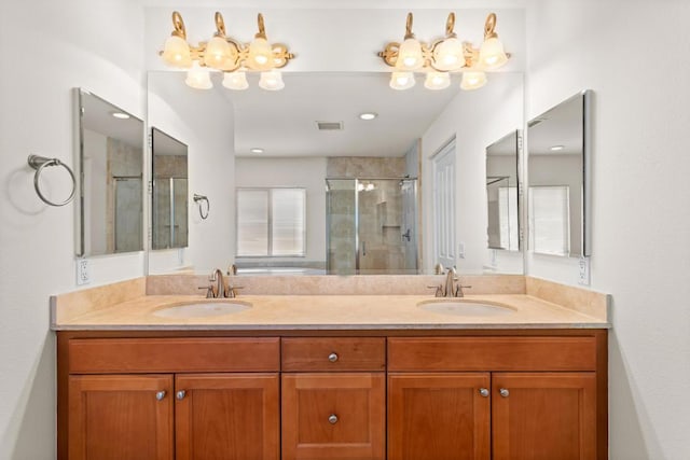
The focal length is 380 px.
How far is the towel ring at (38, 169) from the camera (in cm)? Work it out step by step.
Endpoints: (52, 157), (52, 206)
Physical size ~ 17.3 cm
Size in the image = 206 - 157 = 49 px
Depth = focal length * physical size / size in the image = 380 * 17.3 / 49 = 134.2 cm
